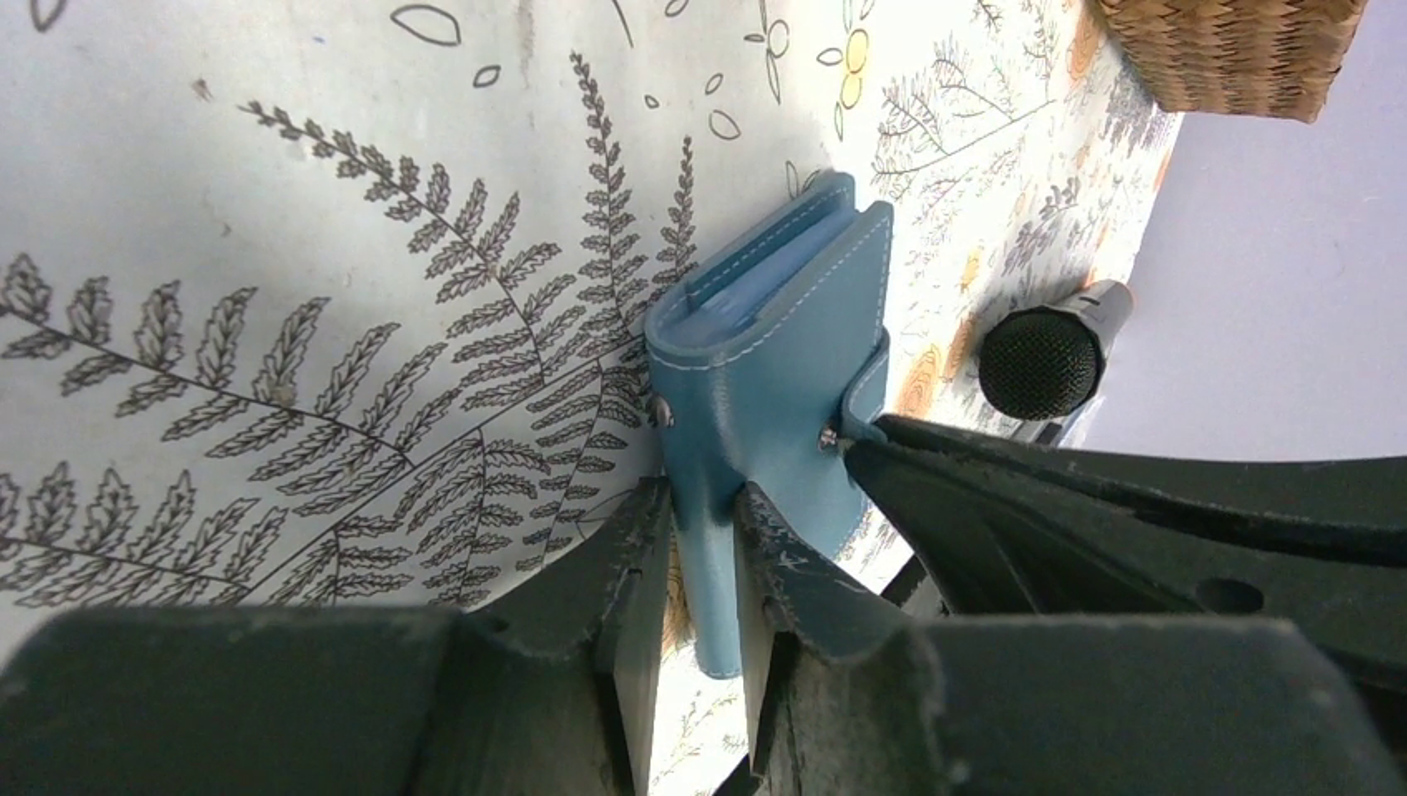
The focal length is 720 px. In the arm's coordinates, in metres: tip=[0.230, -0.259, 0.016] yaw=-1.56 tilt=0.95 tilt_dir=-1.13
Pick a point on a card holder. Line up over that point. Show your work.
Card holder: pixel (764, 332)
Spot straight below the gripper: (696, 495)
Offset right in the image ≈ 0.004 m
Offset up in the image ≈ 0.039 m
Image right, in the arm's axes = (cos(yaw), sin(yaw)) = (cos(-1.56), sin(-1.56)) = (0.011, -1.000)
Image up, in the arm's axes = (-sin(yaw), cos(yaw)) = (1.000, 0.011)
Move = offset right · image right + offset up · image up = 0.004 · (0.011, -1.000) + 0.039 · (1.000, 0.011) = (0.039, -0.004) m
New position = tip + move = (0.230, -0.259) + (0.039, -0.004) = (0.269, -0.263) m
Length of the move = √(0.039² + (-0.004)²) = 0.039 m
Lined up already (within 0.02 m)? 0.039 ≥ 0.02, so no
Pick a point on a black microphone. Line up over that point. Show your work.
Black microphone: pixel (1042, 352)
Spot straight below the gripper: (696, 495)
Offset right in the image ≈ 0.196 m
Offset up in the image ≈ -0.034 m (measured in the arm's xy plane; from this camera angle, the point appears above the landing spot)
Image right, in the arm's axes = (cos(yaw), sin(yaw)) = (cos(-1.56), sin(-1.56)) = (0.011, -1.000)
Image up, in the arm's axes = (-sin(yaw), cos(yaw)) = (1.000, 0.011)
Move = offset right · image right + offset up · image up = 0.196 · (0.011, -1.000) + (-0.034) · (1.000, 0.011) = (-0.032, -0.196) m
New position = tip + move = (0.230, -0.259) + (-0.032, -0.196) = (0.198, -0.455) m
Length of the move = √((-0.032)² + (-0.196)²) = 0.199 m
Lined up already (within 0.02 m)? 0.199 ≥ 0.02, so no
